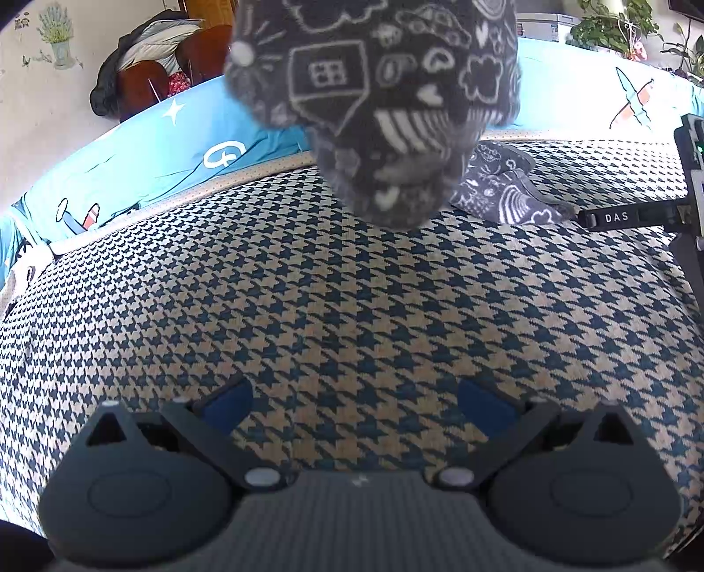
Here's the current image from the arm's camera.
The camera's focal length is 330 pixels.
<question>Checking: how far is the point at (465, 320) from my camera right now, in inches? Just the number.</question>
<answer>8.6</answer>
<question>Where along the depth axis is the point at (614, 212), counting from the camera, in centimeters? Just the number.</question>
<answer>18.7</answer>
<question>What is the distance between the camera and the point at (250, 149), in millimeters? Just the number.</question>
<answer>439</answer>
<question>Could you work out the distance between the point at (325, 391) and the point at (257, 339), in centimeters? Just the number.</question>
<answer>7.5</answer>
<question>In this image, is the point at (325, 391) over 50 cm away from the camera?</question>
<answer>No.</answer>
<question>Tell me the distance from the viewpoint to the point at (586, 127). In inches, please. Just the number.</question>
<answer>15.9</answer>
